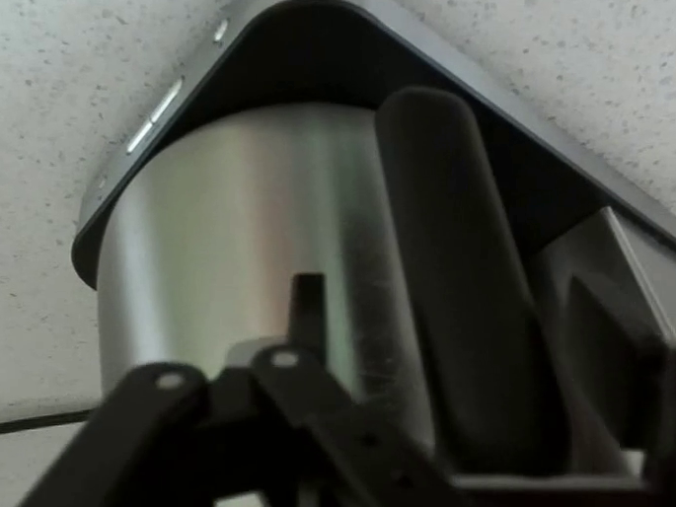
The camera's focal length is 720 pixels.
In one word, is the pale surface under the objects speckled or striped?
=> Speckled
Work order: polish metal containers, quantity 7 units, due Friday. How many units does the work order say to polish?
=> The work order says to polish 7 units.
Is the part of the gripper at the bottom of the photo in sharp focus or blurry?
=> It is blurry.
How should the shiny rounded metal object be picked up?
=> Grip it firmly by its handle and lift it slowly so it doesn't knock against the things around it.
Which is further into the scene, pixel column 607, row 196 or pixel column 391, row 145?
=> pixel column 607, row 196
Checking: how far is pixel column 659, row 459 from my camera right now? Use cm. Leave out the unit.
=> 10.6
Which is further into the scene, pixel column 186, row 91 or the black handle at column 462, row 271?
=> pixel column 186, row 91
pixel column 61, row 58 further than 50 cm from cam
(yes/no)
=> no
